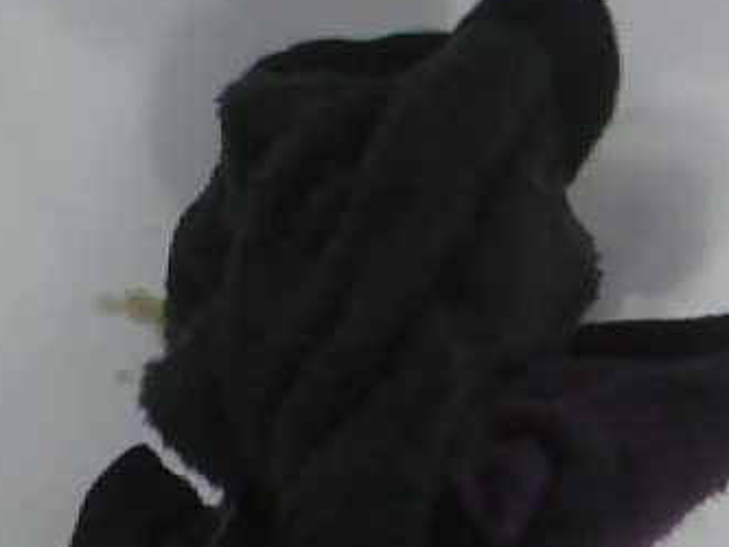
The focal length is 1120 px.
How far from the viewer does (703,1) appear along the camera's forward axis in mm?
204

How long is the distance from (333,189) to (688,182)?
10.5 cm

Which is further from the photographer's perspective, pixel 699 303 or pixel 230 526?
pixel 699 303

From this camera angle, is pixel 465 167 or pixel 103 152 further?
pixel 103 152

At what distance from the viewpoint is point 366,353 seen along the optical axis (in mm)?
114

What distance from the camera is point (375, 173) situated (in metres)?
0.119

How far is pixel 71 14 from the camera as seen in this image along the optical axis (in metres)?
0.238

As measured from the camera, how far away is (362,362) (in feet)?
0.375

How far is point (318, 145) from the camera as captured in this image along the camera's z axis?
0.403ft

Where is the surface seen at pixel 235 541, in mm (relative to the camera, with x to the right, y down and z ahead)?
(-12, 24, 101)

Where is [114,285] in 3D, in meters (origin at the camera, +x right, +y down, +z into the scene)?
(-0.054, 0.003, 0.240)

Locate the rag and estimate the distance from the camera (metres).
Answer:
(386, 324), 0.115 metres

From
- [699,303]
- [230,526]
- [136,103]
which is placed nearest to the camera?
[230,526]

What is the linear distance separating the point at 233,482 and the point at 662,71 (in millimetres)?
128

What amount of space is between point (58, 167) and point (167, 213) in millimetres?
28

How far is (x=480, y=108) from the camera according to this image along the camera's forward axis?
0.123 meters

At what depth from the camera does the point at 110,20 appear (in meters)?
0.235

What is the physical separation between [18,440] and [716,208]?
0.155 meters
